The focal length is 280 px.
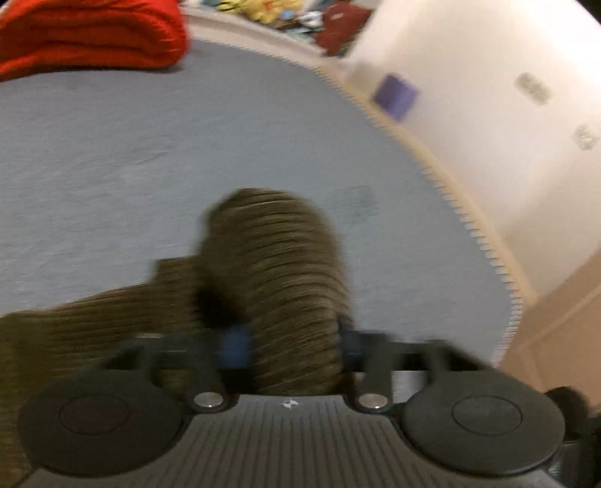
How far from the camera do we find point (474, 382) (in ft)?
0.20

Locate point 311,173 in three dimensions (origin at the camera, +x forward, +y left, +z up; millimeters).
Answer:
(499, -23, 143)

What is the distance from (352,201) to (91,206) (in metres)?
0.42

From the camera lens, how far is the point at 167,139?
386mm

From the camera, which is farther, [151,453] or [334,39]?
[334,39]

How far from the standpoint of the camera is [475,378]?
62 millimetres

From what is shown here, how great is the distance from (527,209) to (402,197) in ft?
2.96

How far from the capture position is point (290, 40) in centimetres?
120.4

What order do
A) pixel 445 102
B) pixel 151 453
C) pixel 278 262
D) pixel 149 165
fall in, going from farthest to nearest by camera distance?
pixel 445 102 → pixel 149 165 → pixel 278 262 → pixel 151 453

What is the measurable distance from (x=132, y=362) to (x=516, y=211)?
147.2 centimetres

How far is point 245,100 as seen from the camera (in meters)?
0.61

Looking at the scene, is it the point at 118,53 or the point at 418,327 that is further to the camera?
the point at 118,53

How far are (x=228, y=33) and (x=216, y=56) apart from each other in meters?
0.45

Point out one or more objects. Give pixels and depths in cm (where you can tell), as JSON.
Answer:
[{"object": "purple box", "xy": [396, 91], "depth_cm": 126.3}, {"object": "red folded quilt", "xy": [86, 33]}, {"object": "olive-brown corduroy pants", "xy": [274, 262], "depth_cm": 10.3}, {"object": "grey mattress", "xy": [113, 157], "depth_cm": 31.1}]

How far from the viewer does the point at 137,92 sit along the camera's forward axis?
0.44 meters

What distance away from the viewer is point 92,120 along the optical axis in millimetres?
336

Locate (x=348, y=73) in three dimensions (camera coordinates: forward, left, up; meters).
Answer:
(1.505, -0.319, 1.140)

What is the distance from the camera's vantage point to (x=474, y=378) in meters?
0.06
